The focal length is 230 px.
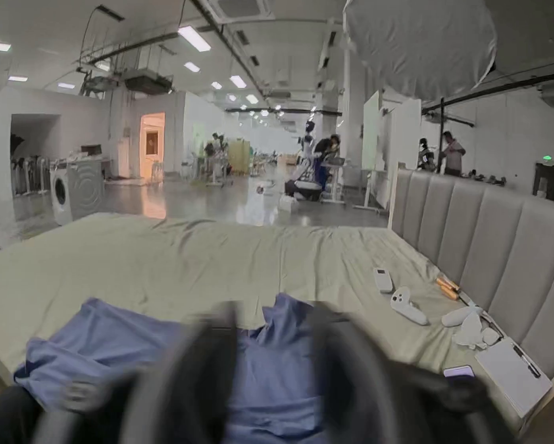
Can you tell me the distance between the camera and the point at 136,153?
21.885ft

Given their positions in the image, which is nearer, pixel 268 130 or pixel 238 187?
pixel 238 187

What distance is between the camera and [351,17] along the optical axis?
843 mm

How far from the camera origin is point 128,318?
431 millimetres

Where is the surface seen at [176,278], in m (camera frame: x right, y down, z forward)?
(-0.312, 0.180, 0.647)

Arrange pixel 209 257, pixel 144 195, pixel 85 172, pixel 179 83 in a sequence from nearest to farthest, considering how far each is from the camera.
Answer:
pixel 209 257 → pixel 85 172 → pixel 144 195 → pixel 179 83

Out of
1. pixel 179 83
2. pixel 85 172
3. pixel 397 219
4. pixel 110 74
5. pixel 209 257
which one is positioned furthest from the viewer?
pixel 179 83

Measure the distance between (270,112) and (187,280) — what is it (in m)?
7.791

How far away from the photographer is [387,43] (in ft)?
2.827

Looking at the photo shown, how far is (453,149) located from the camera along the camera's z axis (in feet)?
10.757

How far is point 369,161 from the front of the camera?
12.912 ft

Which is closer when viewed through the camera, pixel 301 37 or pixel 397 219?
pixel 397 219

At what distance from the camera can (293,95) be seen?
744.8 centimetres

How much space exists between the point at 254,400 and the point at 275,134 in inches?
304.53

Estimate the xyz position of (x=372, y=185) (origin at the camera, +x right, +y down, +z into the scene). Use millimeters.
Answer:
(2008, -750, 4419)

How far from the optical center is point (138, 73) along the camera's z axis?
4974 mm

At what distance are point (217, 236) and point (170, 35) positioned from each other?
539.9 centimetres

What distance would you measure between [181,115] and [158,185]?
261.2cm

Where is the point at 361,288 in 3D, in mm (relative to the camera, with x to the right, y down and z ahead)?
(259, 208, 647)

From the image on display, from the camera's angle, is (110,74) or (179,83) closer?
(110,74)

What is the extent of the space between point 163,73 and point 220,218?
651.4cm

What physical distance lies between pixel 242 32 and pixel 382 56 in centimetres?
730.5

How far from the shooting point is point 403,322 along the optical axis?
483mm
